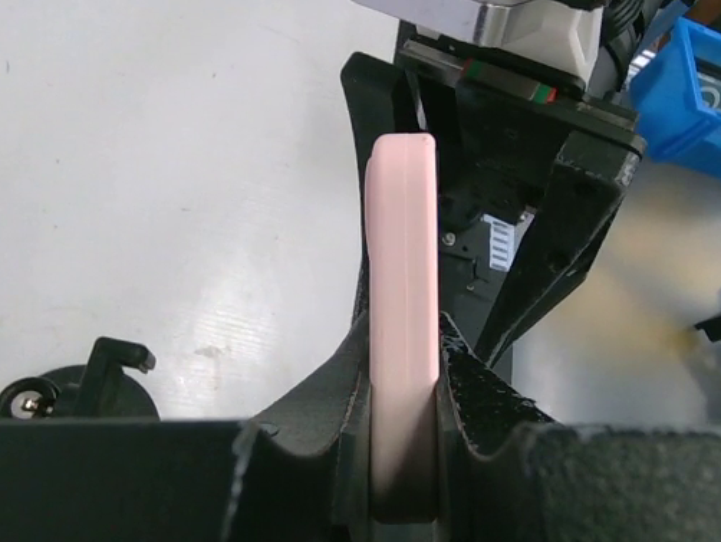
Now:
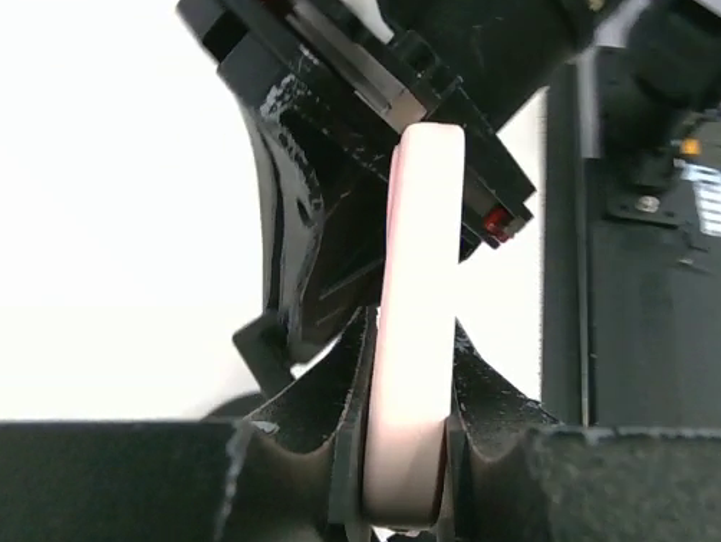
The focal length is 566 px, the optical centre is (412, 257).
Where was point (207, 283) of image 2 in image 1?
[4, 298]
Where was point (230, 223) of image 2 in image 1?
[29, 240]
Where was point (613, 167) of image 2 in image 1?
hidden
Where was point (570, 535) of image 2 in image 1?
on the gripper
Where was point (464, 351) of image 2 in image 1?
on the gripper
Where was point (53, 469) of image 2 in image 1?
on the gripper
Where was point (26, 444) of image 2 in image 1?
on the gripper
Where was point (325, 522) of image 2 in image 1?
on the gripper
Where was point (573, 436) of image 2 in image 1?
on the gripper
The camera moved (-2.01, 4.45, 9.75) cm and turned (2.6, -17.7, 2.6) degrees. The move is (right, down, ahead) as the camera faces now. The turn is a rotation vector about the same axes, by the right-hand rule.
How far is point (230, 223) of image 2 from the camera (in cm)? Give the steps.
Same point in image 1: (29, 240)
Lens distortion: small
Corrected for the turn = (29, 240) rotated by (-2.6, 17.7, -2.6) degrees = (246, 278)
Shift in y = 278 - 223 = 55 px
Pixels from centre = 278 - 257 = 21 px
Depth = (focal length * move down - pixels from centre * move ahead) / shift = (566 * 4.45 - 21 * 9.75) / 55 = (2518.7 - 204.75) / 55 = 2313.95 / 55 = 42.1 cm
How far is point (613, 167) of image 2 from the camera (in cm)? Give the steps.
Same point in image 1: hidden, so can't triangulate
Depth: about 45.4 cm
